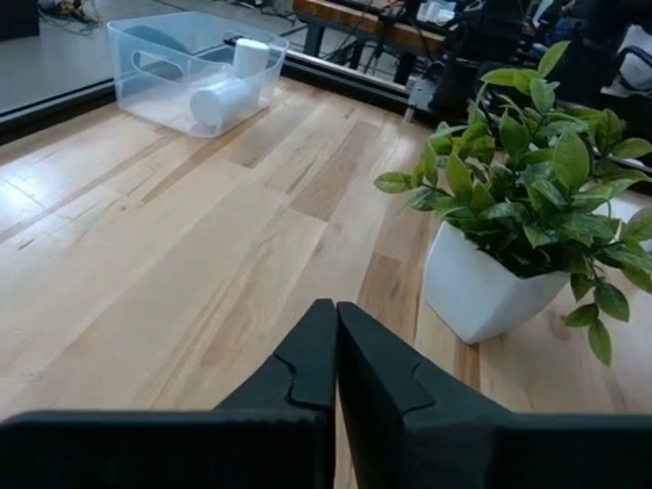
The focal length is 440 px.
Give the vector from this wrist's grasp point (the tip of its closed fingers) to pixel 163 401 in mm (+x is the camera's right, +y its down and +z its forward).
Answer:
(-88, 62, 113)

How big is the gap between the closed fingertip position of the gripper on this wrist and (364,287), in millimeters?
234

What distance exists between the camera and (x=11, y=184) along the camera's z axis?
325 millimetres

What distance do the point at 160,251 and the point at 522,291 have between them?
24.2cm

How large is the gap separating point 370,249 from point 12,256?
0.266 m

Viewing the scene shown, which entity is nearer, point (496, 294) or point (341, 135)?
point (496, 294)

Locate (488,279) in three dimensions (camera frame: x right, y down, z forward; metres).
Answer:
(0.100, 0.021, 0.277)

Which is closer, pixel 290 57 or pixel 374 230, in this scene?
pixel 374 230

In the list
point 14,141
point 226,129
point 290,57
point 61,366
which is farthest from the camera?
point 290,57

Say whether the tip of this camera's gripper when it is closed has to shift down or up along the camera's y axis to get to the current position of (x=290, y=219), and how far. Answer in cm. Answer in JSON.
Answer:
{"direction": "up", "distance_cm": 4.2}

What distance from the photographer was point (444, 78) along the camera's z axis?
0.670 meters

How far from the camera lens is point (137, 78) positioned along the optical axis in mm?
456

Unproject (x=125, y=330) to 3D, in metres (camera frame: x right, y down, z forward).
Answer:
(-0.118, 0.051, 0.251)

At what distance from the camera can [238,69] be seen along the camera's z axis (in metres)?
0.534

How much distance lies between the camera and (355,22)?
174.1 centimetres

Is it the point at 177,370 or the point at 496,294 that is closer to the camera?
the point at 177,370

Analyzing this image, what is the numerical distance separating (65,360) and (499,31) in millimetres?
641

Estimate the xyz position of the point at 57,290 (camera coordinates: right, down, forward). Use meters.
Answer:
(-0.166, 0.028, 0.260)

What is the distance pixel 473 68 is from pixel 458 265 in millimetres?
459

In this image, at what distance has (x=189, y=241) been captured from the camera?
330 millimetres

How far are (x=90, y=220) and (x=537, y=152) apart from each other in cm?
30.1

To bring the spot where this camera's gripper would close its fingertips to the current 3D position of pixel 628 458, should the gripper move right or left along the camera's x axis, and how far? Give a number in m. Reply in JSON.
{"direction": "right", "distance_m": 0.022}

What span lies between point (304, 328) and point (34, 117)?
43.2 centimetres

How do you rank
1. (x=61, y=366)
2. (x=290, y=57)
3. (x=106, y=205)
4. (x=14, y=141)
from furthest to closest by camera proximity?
(x=290, y=57) > (x=14, y=141) > (x=106, y=205) > (x=61, y=366)

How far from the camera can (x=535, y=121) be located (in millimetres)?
253

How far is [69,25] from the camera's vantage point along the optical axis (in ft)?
12.086

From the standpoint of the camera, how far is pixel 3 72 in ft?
8.656
